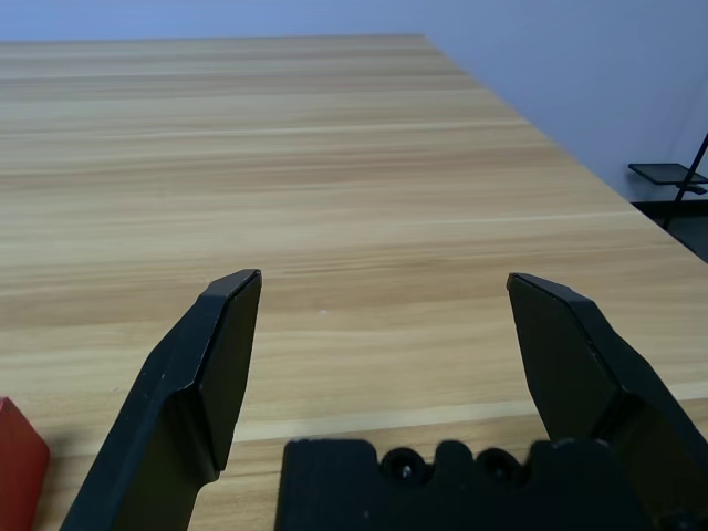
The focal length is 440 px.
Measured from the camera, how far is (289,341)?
0.730 feet

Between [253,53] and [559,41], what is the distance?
0.630 m

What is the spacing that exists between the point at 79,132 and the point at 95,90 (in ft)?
0.425

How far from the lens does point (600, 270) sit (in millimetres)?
276

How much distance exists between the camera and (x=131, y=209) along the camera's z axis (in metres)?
0.333

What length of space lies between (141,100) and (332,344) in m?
0.441

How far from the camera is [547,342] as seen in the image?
0.346ft

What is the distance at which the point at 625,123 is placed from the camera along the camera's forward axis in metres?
1.027

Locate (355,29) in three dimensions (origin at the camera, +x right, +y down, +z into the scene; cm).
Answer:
(1.3, -42.5, 77.6)

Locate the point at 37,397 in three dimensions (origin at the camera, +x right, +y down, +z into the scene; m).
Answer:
(-0.144, 0.061, 0.199)

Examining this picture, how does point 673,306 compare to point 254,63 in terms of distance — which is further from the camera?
point 254,63

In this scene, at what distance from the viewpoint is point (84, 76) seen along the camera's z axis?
1.896ft

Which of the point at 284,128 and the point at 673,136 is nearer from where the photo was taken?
the point at 284,128

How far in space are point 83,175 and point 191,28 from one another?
0.465 metres

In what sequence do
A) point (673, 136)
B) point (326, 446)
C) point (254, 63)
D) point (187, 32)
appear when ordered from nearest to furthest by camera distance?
1. point (326, 446)
2. point (254, 63)
3. point (187, 32)
4. point (673, 136)

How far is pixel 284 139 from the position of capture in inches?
16.76

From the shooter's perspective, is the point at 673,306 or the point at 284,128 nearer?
the point at 673,306

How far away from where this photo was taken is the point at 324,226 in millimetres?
308

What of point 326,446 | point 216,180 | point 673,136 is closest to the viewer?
point 326,446

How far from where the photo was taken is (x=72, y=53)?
2.201 feet

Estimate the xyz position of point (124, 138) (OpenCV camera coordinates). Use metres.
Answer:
(-0.222, -0.126, 0.429)

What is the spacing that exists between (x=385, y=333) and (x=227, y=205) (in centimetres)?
17.4

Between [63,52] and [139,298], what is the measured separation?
2.103ft
